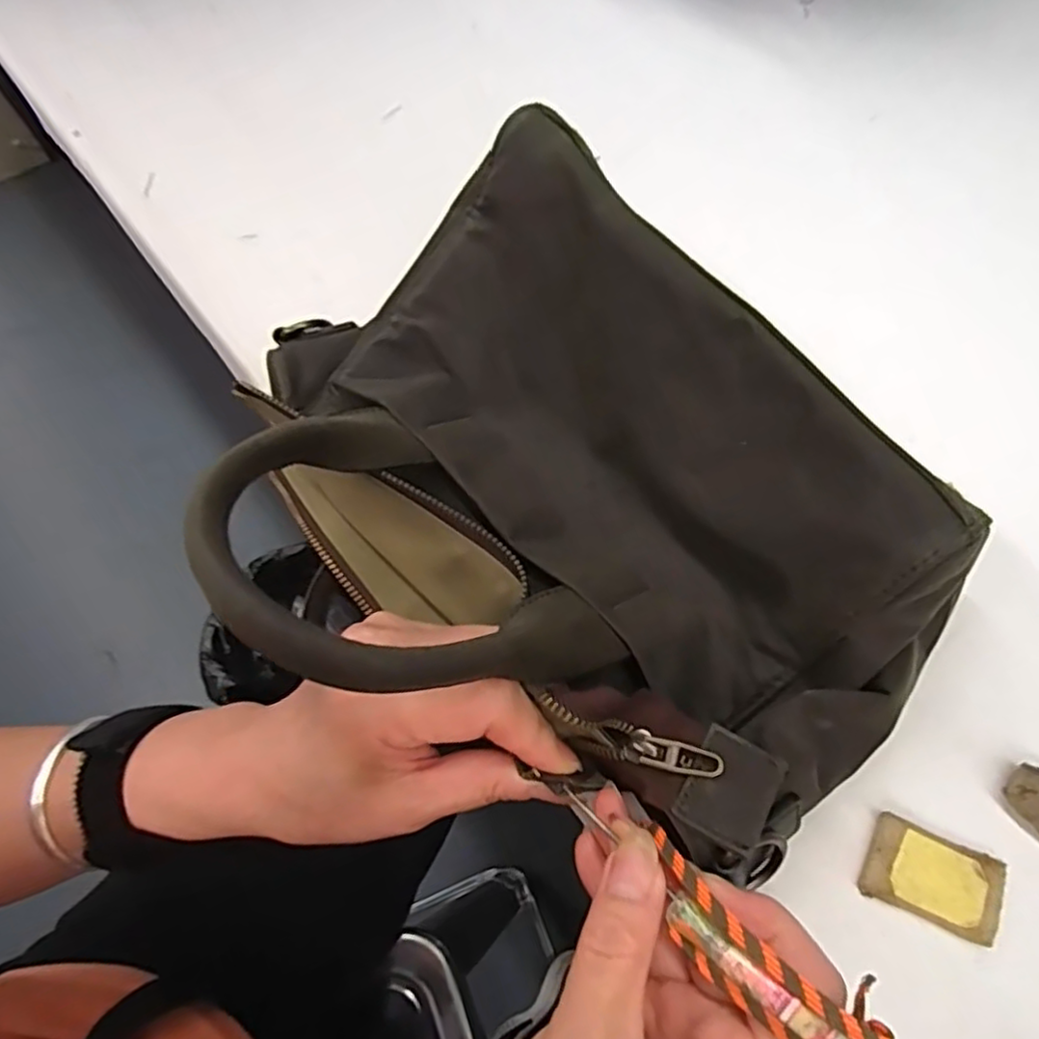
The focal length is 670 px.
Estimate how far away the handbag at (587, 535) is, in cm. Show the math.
Opposite edges: (276, 334), (798, 831)
True size ≈ 24.9 cm
Size in the image = sqrt((798 - 276)^2 + (831 - 334)^2) = 721 px
Distance from the camera = focal length * true size / size in the image = 670 * 24.9 / 721 = 23.1 cm
